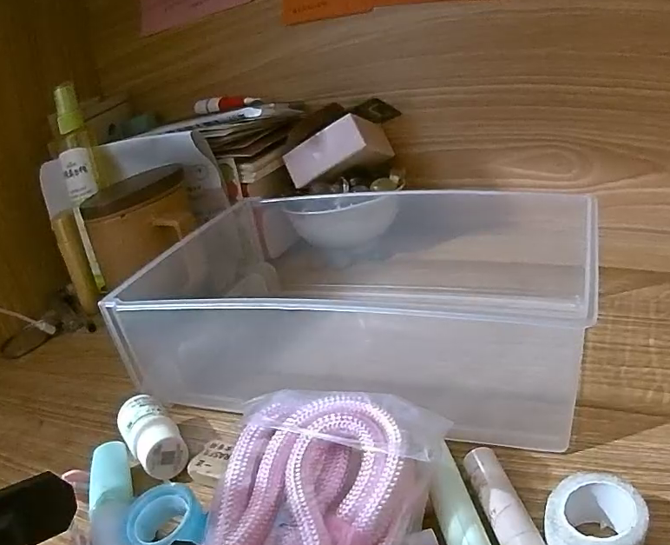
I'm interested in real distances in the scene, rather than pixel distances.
The Euclidean distance from pixel <331, 142> to pixel <402, 7> measures 5.6 inches.
Pixel <104, 116> and pixel <86, 16> sit about 6.4 inches from each other.
The distance between the camera and pixel <86, 16> comes out to 22.3 inches.
